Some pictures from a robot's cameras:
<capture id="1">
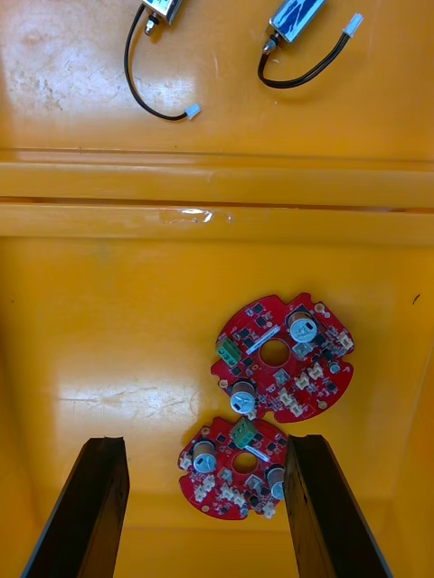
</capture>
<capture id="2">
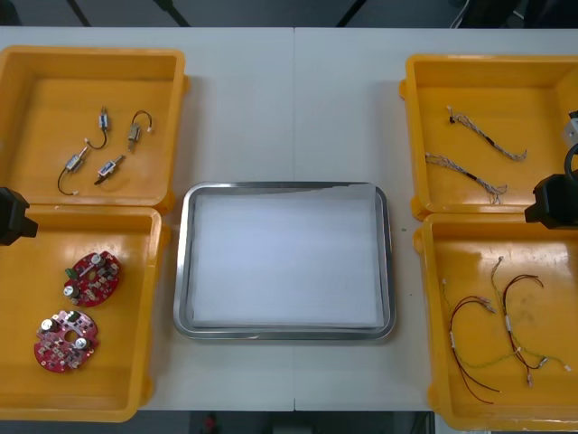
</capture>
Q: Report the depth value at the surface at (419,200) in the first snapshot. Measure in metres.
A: 0.150
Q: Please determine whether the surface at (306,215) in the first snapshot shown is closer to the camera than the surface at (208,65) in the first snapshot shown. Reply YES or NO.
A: YES.
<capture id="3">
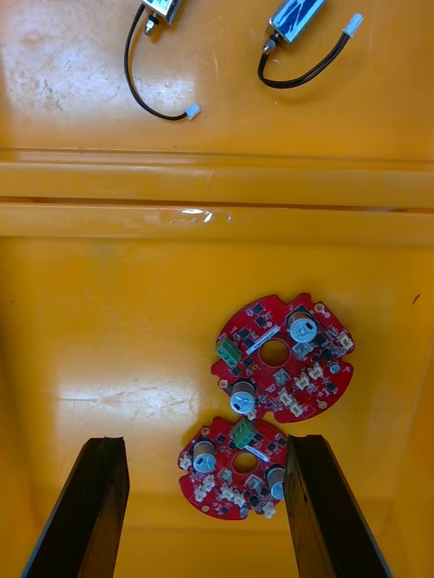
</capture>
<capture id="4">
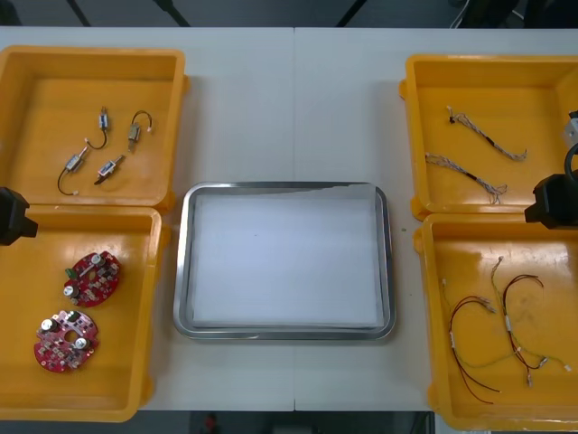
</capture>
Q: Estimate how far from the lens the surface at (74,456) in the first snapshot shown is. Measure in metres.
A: 0.285
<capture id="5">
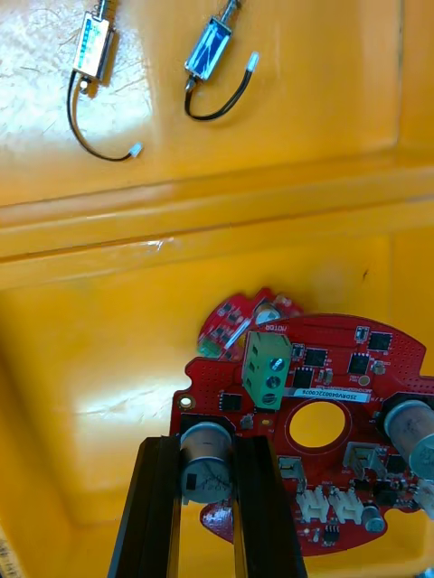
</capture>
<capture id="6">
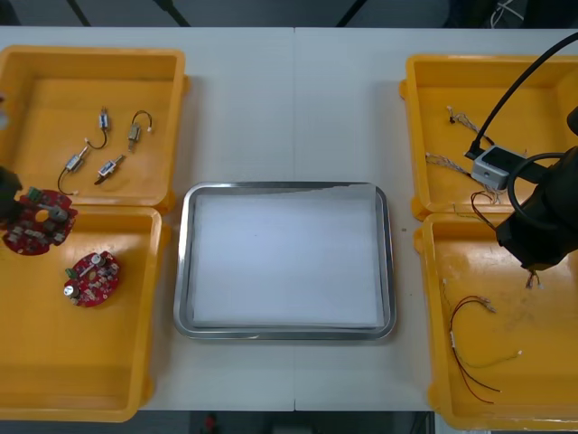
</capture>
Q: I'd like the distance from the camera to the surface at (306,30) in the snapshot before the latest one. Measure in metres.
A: 0.206
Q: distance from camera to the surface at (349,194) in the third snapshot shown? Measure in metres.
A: 0.150
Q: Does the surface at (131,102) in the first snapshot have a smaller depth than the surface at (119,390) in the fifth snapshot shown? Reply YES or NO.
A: YES.
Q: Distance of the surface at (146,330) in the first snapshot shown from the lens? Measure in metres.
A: 0.244
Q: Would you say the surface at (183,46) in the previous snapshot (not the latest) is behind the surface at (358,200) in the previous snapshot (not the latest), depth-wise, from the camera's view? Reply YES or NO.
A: YES.
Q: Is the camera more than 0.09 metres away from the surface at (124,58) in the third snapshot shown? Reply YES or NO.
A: YES.
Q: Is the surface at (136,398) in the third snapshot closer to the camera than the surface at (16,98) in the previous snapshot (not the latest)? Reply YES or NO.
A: NO.
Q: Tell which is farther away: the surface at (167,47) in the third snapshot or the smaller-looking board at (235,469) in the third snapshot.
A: smaller-looking board at (235,469) in the third snapshot
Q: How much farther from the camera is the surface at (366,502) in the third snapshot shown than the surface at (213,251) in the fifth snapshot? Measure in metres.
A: 0.108
